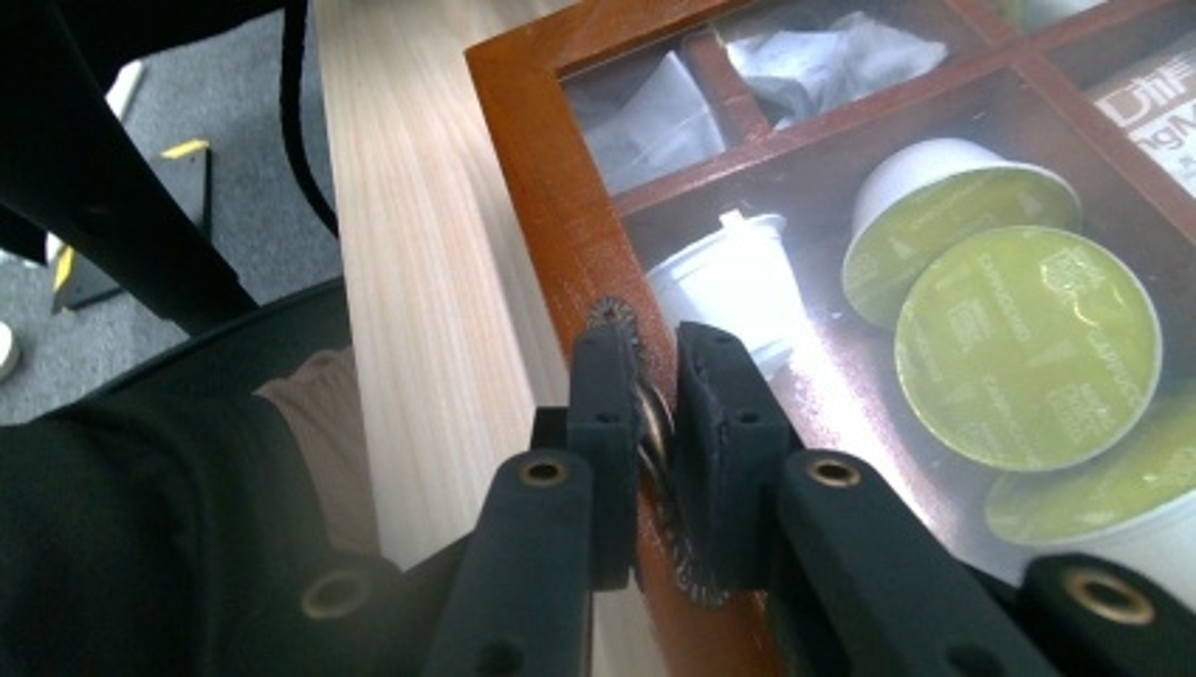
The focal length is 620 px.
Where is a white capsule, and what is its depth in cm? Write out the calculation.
Pixel: (726, 277)
Edge pixels: (685, 249), (801, 312)
Size in pixels = sqrt((801 - 685)^2 + (312 - 249)^2) = 132 px
True size: about 3.1 cm
Depth = focal length * true size / size in pixels = 620 * 3.1 / 132 = 14.6 cm
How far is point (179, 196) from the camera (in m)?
1.339
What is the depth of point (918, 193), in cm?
14.1
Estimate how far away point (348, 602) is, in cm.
5.7
